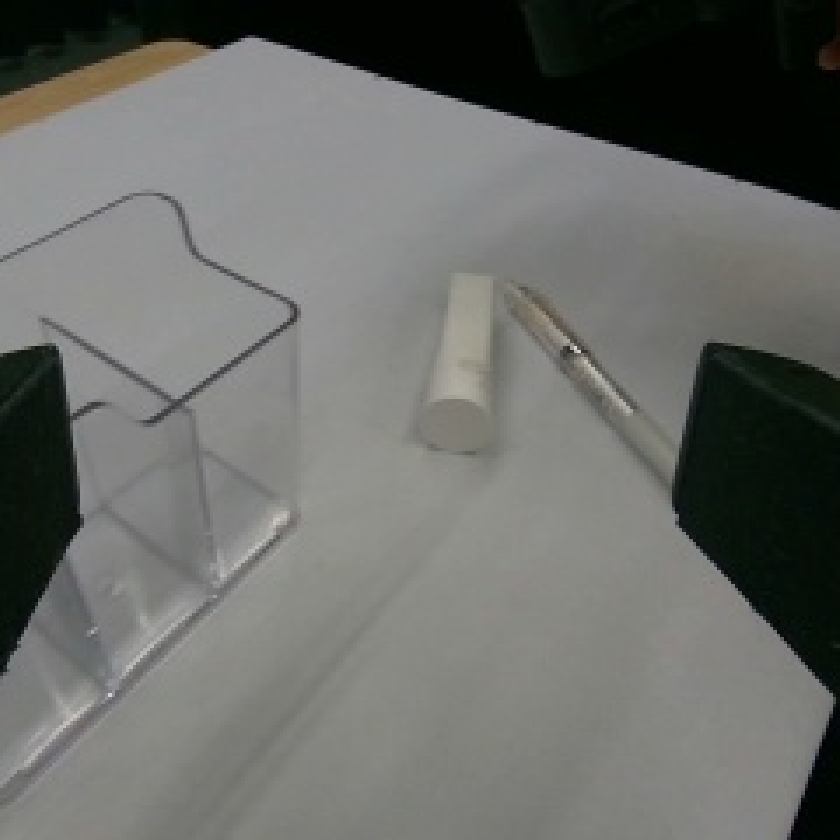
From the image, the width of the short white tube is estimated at 0.8 in.
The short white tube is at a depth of 10.5 in.
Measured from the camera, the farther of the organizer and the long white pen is the long white pen.
